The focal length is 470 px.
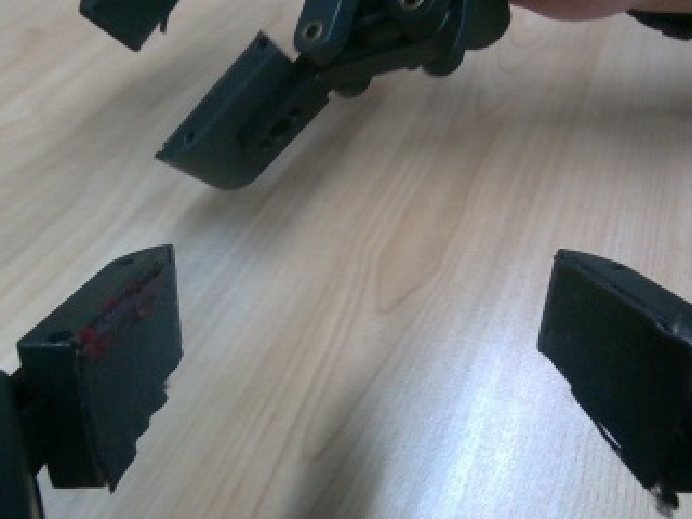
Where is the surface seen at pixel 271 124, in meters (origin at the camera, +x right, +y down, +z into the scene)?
(-0.018, -0.032, 0.111)

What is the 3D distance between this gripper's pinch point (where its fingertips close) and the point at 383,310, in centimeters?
6.4

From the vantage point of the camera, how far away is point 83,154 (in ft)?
0.637

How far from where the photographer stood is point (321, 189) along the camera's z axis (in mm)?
203

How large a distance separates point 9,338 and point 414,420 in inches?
5.38

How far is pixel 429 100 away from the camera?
246 millimetres

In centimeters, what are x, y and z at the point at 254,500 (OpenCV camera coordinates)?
(-2.7, 7.0, 13.5)

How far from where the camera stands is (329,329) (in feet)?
0.551

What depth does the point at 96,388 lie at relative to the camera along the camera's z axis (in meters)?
0.065

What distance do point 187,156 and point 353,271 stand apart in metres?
0.089

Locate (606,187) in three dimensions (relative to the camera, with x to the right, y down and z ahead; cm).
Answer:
(12.3, -3.4, 22.9)

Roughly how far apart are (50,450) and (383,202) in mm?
160

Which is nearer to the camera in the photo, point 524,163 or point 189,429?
point 189,429

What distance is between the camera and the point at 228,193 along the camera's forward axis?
0.637 feet

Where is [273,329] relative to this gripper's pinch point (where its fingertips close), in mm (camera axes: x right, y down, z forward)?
(-28, 17, 51)

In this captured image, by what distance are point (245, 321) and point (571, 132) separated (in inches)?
7.59

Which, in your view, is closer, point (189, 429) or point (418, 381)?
point (189, 429)

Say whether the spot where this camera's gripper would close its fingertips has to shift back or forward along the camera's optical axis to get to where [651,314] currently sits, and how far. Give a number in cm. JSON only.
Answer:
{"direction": "back", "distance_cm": 3.9}

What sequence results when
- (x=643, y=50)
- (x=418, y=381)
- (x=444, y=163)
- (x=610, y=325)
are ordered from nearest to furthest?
(x=610, y=325), (x=418, y=381), (x=444, y=163), (x=643, y=50)

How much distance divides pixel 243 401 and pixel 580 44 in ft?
0.948

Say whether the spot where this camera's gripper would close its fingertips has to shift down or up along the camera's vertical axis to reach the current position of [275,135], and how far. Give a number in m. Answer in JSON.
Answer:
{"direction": "up", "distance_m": 0.039}

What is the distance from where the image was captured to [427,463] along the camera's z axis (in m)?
0.148

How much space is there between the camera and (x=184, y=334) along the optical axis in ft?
0.521

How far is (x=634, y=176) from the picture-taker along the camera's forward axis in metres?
0.236

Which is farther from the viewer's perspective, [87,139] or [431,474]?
[87,139]

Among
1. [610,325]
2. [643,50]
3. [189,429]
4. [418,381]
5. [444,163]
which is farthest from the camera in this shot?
[643,50]

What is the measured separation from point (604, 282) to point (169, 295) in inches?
3.17
